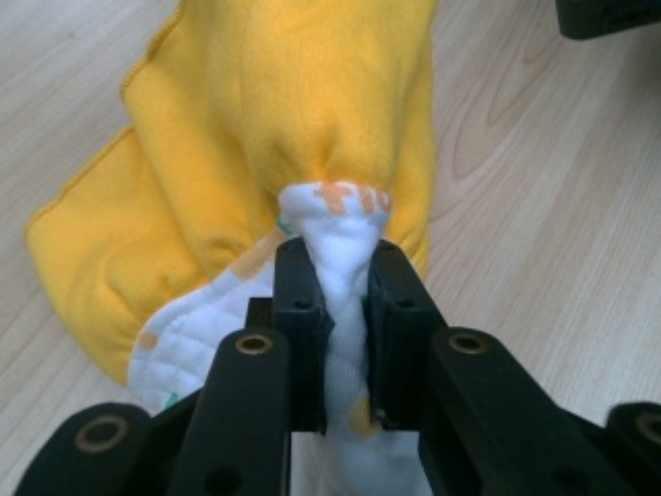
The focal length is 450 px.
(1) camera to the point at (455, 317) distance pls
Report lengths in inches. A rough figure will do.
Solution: 8 in
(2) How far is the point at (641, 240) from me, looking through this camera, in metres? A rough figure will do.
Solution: 0.23 m
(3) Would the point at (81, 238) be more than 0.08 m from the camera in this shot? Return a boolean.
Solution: true
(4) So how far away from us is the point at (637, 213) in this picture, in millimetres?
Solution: 235 mm
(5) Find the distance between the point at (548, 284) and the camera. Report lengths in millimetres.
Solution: 216 mm
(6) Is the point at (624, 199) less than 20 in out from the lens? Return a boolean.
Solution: true
